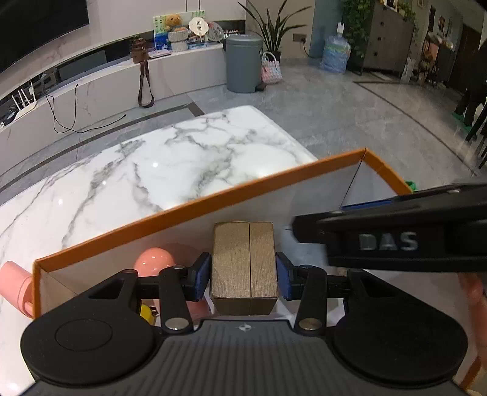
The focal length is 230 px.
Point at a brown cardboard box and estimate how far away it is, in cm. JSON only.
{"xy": [244, 278], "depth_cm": 13.0}
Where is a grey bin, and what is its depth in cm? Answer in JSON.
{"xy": [242, 48], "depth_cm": 118.8}
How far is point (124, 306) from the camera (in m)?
0.063
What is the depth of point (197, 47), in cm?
129.4
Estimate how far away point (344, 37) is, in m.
1.728
